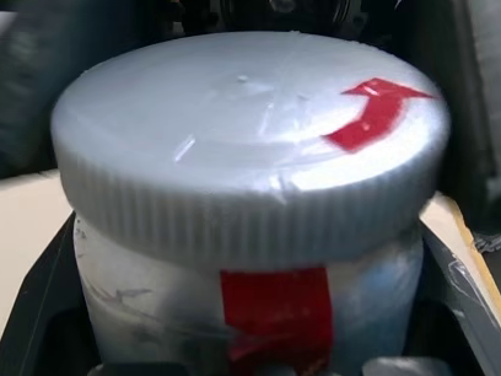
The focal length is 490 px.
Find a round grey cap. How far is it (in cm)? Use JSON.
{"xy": [232, 150], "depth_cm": 6.2}
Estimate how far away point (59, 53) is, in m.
0.08
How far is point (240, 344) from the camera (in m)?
0.07
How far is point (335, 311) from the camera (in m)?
0.07
